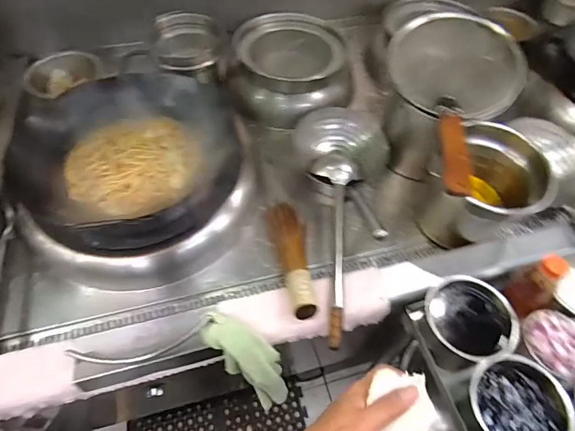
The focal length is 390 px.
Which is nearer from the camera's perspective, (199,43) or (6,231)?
(6,231)

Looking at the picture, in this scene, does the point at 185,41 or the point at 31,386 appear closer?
the point at 31,386

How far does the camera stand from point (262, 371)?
71.3 centimetres

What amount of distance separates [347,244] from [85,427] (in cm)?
91.7

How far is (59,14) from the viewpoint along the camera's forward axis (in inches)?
47.26

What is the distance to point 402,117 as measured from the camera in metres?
0.973

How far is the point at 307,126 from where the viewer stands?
106.2 cm

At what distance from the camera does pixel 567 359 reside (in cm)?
69.7

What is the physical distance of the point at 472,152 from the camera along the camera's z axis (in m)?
0.908

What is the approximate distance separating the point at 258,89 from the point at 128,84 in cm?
41.5

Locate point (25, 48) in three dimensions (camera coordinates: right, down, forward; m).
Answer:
(-0.789, -0.502, 1.172)

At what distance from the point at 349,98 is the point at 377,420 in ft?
3.437

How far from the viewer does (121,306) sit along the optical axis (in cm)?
81.3

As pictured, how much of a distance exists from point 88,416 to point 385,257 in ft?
3.170

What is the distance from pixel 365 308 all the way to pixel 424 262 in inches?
8.08

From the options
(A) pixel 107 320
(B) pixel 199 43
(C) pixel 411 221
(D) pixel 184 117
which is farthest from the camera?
(B) pixel 199 43

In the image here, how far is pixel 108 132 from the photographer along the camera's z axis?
824mm

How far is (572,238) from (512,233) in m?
0.119

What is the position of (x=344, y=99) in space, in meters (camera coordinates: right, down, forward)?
(0.181, -0.364, 1.216)

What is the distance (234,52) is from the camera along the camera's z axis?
1129mm

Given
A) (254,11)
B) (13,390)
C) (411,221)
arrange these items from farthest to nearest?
(254,11) > (411,221) > (13,390)

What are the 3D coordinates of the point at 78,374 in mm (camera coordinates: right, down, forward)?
(-358, 273, 673)

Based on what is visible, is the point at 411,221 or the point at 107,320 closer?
the point at 107,320
